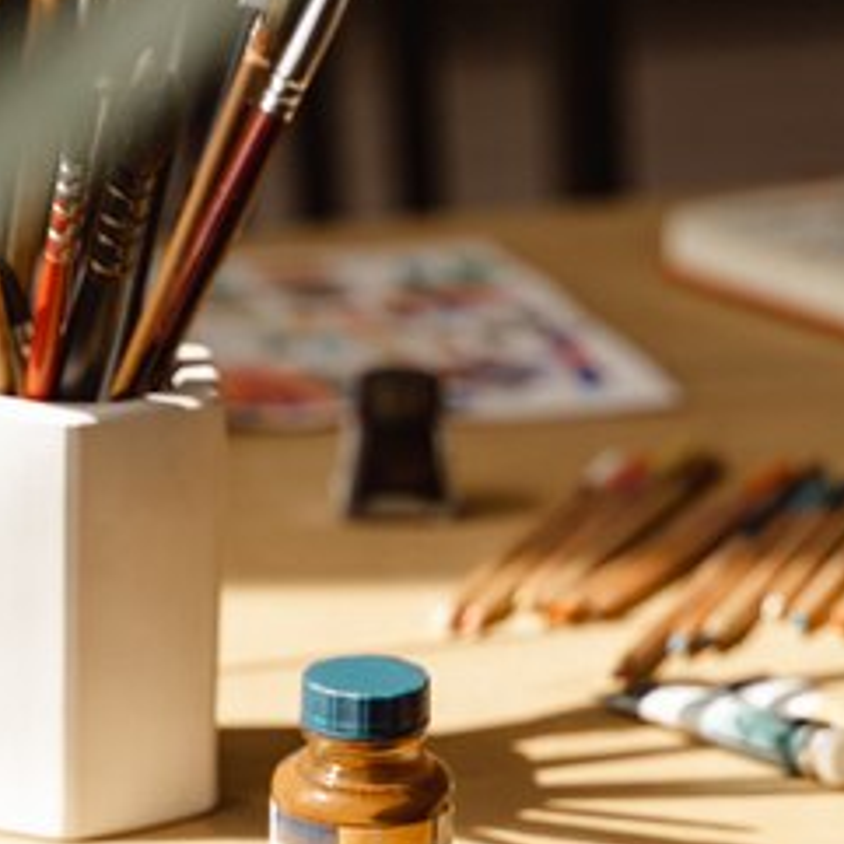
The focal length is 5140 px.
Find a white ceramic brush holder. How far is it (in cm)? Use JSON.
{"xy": [61, 604], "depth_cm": 115.4}
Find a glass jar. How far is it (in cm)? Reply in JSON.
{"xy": [362, 800], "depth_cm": 112.0}
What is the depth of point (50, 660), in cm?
116.0
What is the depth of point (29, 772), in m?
1.168
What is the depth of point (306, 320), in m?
1.655
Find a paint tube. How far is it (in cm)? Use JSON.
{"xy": [751, 730], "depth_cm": 123.9}
